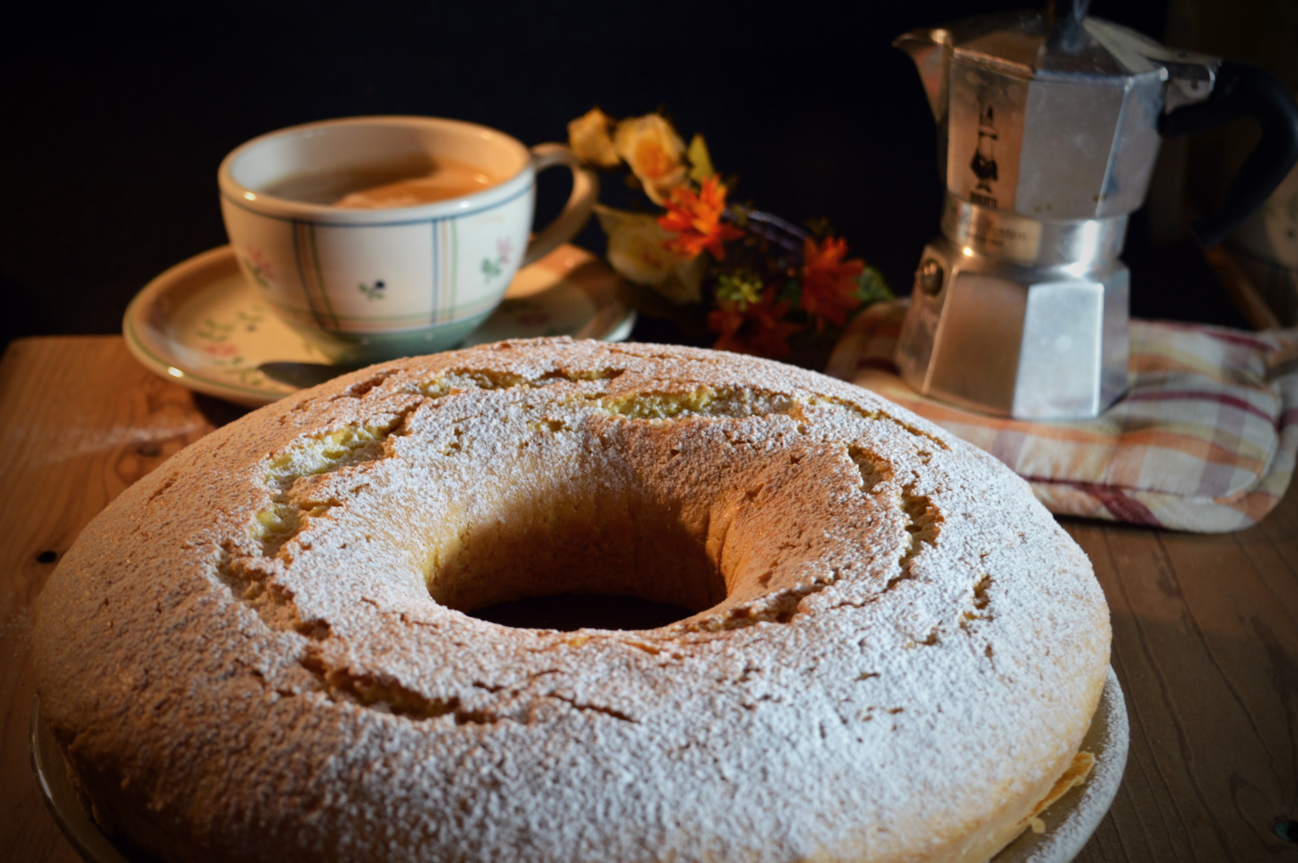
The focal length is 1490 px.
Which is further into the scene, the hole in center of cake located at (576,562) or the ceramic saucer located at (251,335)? The ceramic saucer.
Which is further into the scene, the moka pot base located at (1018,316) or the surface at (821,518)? The moka pot base located at (1018,316).
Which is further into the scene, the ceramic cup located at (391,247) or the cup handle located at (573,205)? The cup handle.
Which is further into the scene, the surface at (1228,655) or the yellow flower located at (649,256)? The yellow flower located at (649,256).
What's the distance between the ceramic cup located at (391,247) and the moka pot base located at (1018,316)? 0.191 m.
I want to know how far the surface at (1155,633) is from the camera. 0.387 m.
